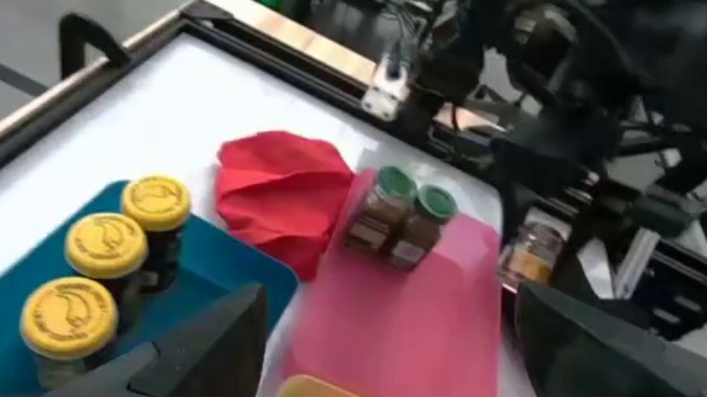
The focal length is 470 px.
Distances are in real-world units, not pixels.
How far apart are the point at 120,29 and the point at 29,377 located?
2.09 m

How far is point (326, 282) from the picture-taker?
0.50m

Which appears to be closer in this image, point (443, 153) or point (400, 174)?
point (400, 174)

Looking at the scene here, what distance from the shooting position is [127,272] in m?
0.33

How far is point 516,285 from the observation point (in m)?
0.38

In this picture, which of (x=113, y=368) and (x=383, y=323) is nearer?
(x=113, y=368)

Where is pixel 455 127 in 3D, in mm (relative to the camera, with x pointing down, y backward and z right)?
(-110, -748, 159)

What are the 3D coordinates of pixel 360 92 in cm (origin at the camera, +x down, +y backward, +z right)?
(-16.7, -75.9, 1.1)

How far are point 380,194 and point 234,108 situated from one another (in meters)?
0.27

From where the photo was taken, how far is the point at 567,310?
0.09m

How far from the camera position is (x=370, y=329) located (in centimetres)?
48.1

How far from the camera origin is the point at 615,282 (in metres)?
0.68

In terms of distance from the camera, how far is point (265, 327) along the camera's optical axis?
10.1cm

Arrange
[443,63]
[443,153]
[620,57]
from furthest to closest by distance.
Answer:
[443,153], [443,63], [620,57]

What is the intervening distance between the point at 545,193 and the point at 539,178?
0.035 feet

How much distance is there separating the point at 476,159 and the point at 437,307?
27.6cm

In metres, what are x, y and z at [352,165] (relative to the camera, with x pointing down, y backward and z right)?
(-0.044, -0.647, -0.001)

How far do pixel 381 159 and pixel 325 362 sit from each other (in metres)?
0.33

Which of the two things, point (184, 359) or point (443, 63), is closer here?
point (184, 359)

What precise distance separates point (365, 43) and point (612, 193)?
7.832 feet

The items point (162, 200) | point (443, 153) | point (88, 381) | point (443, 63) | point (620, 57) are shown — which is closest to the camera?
point (88, 381)

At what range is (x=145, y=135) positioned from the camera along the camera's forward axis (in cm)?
54.6

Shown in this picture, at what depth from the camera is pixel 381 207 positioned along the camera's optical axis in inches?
18.96
